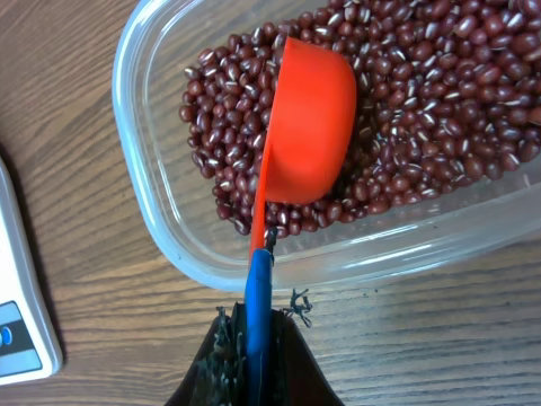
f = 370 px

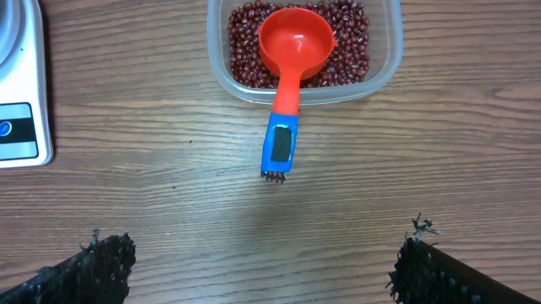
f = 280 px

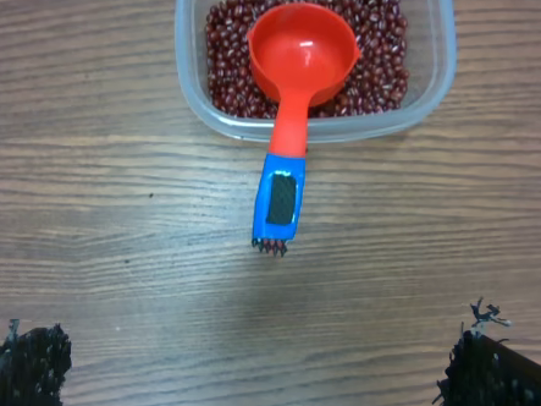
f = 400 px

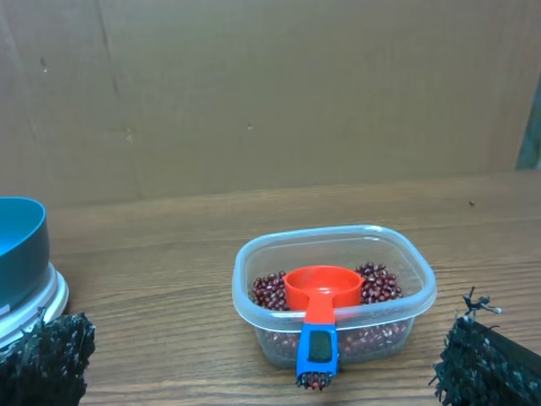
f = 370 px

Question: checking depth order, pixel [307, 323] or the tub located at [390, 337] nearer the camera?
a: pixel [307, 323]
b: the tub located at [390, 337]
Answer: a

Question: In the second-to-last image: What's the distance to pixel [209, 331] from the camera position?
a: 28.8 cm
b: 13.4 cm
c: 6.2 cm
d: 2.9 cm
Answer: a

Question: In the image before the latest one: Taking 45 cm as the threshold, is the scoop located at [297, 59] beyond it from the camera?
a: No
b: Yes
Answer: a

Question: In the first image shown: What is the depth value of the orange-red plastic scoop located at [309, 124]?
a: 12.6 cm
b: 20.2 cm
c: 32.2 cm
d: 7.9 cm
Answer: a

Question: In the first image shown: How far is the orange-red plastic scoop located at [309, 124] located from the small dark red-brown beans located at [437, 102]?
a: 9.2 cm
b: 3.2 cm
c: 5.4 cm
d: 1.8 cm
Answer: c

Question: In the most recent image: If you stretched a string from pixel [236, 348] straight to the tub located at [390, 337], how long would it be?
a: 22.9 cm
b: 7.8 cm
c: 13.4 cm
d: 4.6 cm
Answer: c

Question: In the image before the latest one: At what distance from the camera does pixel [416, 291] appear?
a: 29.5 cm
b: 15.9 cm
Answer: a

